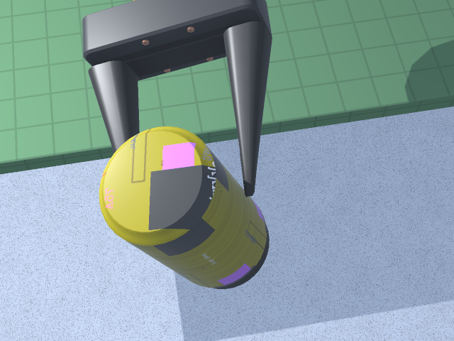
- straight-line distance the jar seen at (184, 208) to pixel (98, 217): 1256 mm
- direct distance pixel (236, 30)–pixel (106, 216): 162 mm
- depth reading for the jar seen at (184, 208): 388 mm
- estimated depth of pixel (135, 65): 514 mm
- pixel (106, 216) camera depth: 405 mm
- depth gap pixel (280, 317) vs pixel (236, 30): 1018 mm
